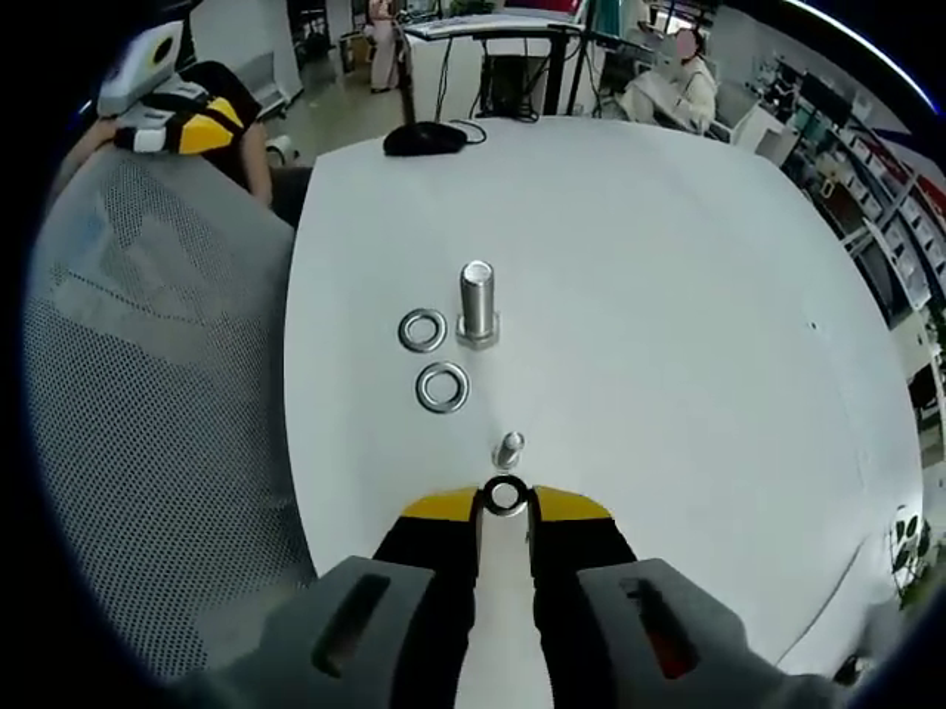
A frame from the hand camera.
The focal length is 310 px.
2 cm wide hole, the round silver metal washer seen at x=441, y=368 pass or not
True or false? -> False
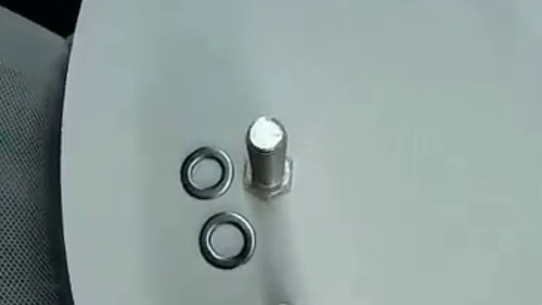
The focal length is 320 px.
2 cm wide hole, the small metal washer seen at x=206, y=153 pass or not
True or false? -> False
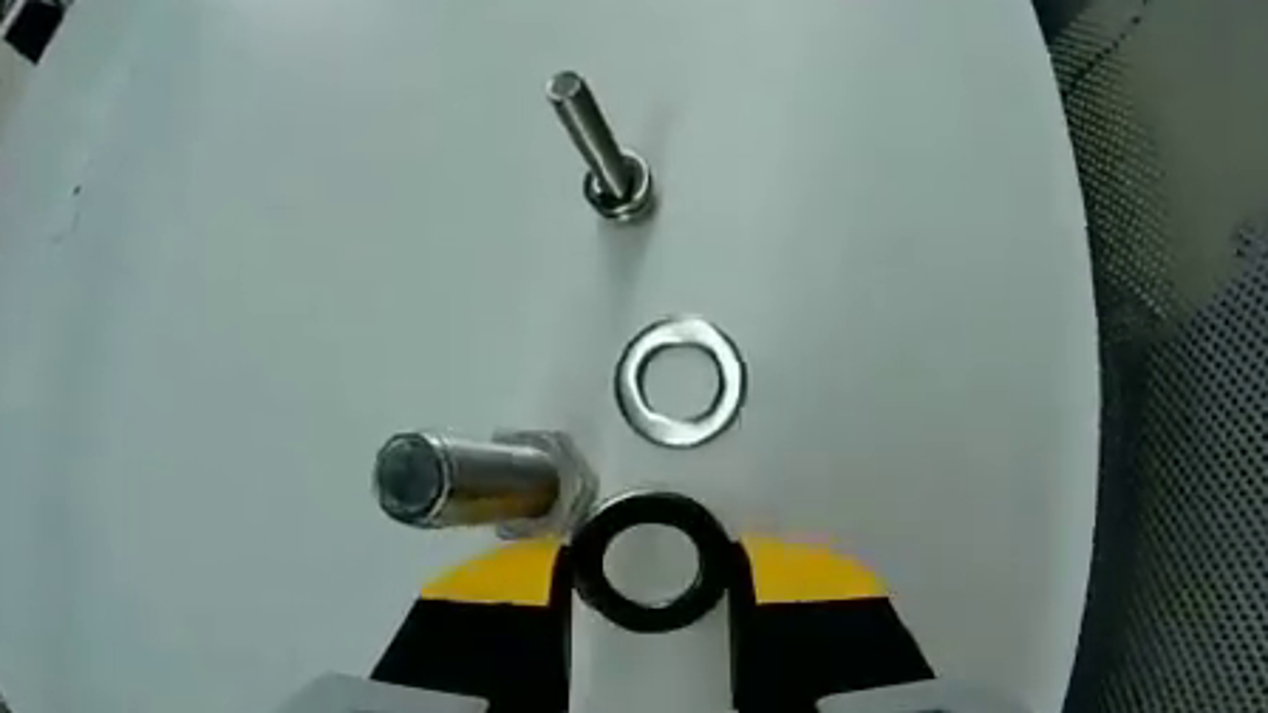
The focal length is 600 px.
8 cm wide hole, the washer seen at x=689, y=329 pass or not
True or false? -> True
